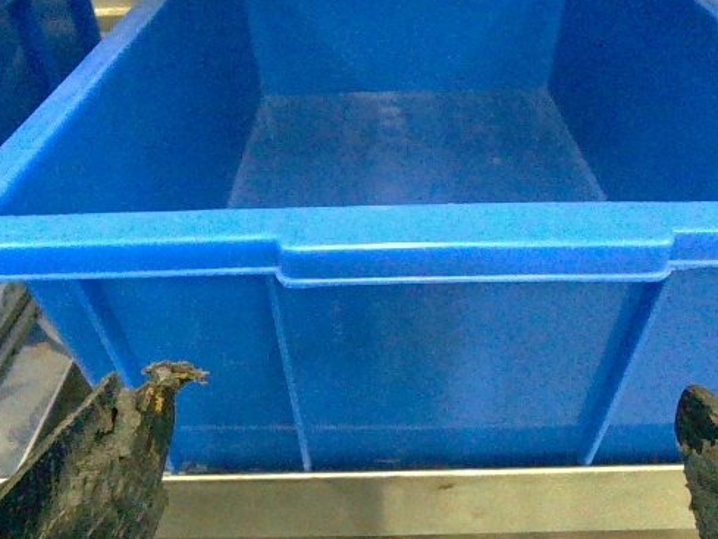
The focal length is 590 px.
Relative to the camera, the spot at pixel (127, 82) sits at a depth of 0.300 meters.
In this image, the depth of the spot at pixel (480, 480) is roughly 0.266 meters.
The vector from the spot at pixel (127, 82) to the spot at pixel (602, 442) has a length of 0.294 meters.
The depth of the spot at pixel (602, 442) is 0.269 meters.
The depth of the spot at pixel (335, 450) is 0.275 meters.
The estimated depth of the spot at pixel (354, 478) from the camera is 0.266 meters.
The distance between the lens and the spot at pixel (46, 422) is 0.324 meters.
